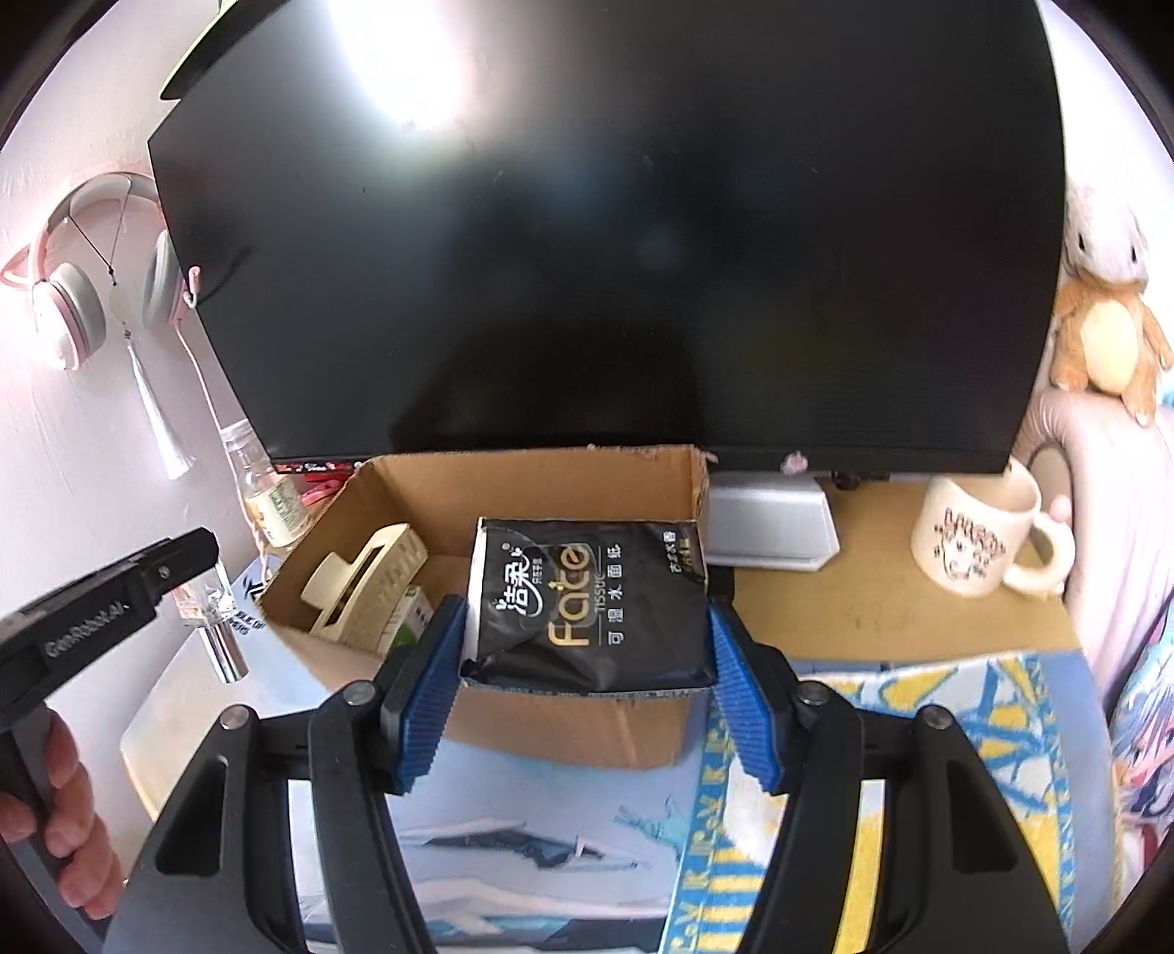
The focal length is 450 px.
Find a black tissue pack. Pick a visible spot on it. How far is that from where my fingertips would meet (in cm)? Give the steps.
Where the fingertips would meet: pixel (588, 613), depth ≈ 12.9 cm
Black tissue pack: pixel (580, 607), depth ≈ 11.0 cm
Forward = object depth - fingertip depth = 11.0 - 12.9 = -1.9 cm
Right of the fingertips ≈ -0.2 cm
Down from the fingertips ≈ -0.7 cm
Straight-line distance = sqrt(forward^2 + right^2 + down^2) = sqrt((-1.9)^2 + (-0.2)^2 + (-0.7)^2) = 2.0 cm
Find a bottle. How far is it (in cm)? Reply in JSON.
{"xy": [275, 508], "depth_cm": 37.3}
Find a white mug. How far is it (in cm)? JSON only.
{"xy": [972, 528], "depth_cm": 22.1}
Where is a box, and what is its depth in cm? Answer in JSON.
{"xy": [438, 494], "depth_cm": 31.7}
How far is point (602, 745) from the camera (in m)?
0.172
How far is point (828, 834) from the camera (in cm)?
4.0
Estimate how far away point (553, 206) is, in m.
0.184
